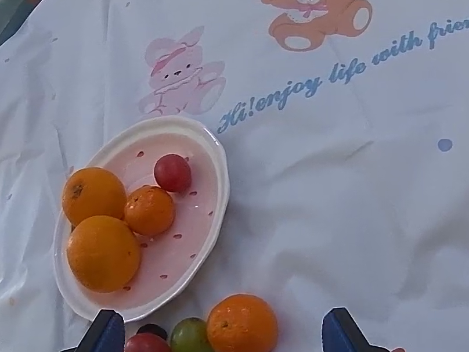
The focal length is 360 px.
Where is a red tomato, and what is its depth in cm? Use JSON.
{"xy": [171, 171], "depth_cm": 30.2}
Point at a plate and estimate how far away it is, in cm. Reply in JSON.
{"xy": [171, 257], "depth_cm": 29.4}
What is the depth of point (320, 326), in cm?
20.5
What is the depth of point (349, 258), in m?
0.211
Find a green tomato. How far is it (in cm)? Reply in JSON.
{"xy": [190, 346], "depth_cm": 23.0}
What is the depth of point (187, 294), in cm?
26.8
